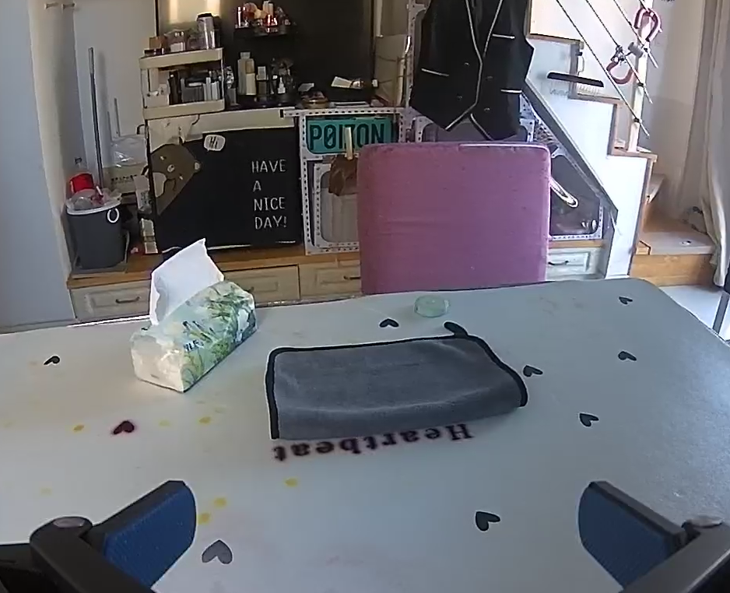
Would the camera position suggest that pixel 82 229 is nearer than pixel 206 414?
No

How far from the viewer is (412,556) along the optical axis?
1.563ft

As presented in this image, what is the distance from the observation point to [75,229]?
2.176m

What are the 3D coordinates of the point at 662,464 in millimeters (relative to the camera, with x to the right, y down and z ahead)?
(333, 183, 568)

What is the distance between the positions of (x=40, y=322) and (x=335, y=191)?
1.378 metres

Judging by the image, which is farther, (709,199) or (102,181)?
(709,199)

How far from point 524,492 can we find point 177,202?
2.016 m

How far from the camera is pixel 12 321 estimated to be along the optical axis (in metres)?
2.207

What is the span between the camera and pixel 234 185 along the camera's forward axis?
2.245 m

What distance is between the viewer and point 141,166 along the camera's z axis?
8.061 feet

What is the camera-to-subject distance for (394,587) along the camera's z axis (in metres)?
0.445

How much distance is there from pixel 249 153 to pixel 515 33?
1128mm

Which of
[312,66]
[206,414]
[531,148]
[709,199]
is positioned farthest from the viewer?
[709,199]

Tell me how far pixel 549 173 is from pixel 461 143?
0.389 m

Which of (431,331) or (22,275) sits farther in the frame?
(22,275)

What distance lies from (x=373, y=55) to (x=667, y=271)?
5.861ft

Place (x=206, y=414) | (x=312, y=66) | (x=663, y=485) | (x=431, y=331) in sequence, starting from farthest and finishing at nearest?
(x=312, y=66) → (x=431, y=331) → (x=206, y=414) → (x=663, y=485)

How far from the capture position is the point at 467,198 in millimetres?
2102

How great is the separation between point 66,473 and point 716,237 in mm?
3136

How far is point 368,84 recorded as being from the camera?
240.2 centimetres

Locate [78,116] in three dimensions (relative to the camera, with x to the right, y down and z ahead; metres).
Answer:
(-1.274, -0.825, 2.282)

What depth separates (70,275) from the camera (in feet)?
7.273

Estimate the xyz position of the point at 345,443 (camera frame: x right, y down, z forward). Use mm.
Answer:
(-22, 159, 616)
